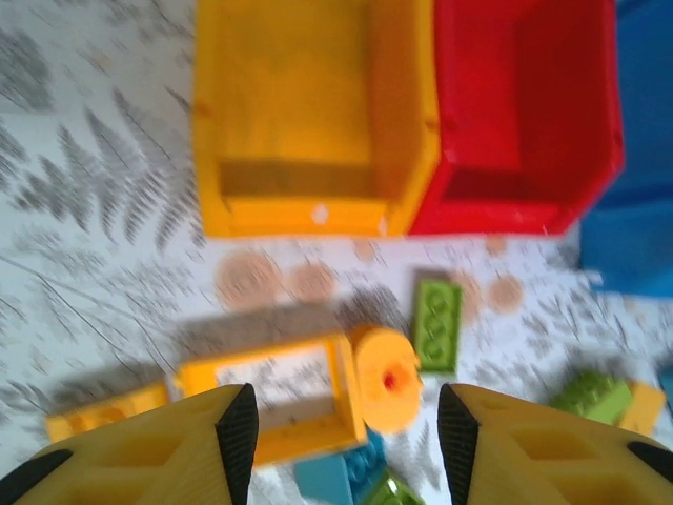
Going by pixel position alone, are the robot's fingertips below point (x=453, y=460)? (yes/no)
no
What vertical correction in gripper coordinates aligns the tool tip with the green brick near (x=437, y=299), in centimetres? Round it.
down: 8 centimetres
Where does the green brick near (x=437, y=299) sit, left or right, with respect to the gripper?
right
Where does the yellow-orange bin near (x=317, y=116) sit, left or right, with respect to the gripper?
left
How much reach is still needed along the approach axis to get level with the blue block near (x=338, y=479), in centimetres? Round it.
9 centimetres
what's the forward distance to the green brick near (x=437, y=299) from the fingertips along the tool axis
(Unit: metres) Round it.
0.17 metres
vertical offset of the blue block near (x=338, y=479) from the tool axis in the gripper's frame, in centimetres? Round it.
down: 15 centimetres
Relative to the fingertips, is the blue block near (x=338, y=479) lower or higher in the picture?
lower
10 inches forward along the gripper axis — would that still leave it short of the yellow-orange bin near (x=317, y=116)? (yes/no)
no
